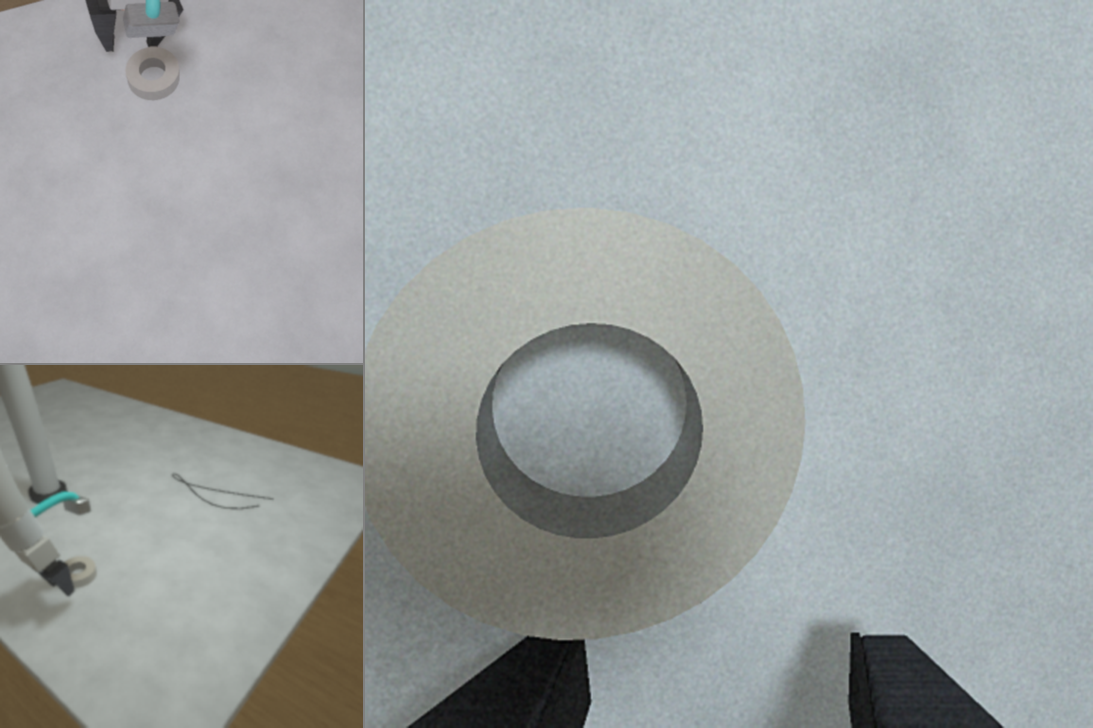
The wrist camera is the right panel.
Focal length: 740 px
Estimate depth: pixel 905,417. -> about 137 mm
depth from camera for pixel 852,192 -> about 129 mm
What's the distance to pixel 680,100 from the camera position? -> about 121 mm
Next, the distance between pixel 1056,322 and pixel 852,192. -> about 49 mm
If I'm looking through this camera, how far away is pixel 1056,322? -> about 140 mm
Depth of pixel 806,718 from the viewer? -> about 143 mm
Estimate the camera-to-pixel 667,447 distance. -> about 130 mm
